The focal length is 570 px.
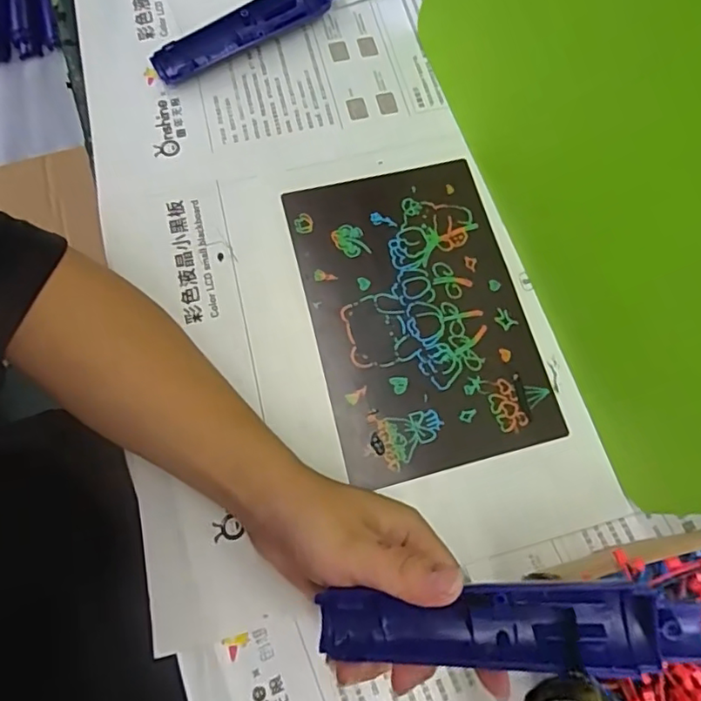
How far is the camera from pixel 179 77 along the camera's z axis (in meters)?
0.414

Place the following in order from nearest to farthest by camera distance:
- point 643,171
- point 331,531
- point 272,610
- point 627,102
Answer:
point 331,531
point 272,610
point 627,102
point 643,171

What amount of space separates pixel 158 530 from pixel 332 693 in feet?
0.430

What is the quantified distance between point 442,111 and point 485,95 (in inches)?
3.52

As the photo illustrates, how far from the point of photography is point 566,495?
14.70 inches

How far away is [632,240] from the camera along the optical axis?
0.603m

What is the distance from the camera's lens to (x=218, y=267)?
39.4cm

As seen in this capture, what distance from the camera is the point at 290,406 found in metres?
0.385

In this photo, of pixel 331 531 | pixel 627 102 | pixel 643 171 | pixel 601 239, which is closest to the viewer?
pixel 331 531

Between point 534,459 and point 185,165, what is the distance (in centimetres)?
31.7

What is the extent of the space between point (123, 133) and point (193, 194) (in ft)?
0.252

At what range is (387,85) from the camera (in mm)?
430

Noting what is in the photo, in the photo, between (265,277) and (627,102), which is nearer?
(265,277)

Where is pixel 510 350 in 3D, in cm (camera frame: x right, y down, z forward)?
(10.9, -0.2, 39.1)

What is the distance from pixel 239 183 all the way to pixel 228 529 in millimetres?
232

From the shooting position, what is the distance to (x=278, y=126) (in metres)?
0.420

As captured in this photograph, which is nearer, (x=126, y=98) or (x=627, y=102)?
(x=126, y=98)

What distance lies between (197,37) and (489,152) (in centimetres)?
29.3

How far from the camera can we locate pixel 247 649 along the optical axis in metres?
0.347

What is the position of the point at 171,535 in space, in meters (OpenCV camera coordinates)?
(-0.104, 0.104, 0.354)

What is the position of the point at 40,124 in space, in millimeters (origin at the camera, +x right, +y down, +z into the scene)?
(-362, -266, 640)

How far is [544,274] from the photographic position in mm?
651

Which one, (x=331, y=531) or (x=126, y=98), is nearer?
(x=331, y=531)
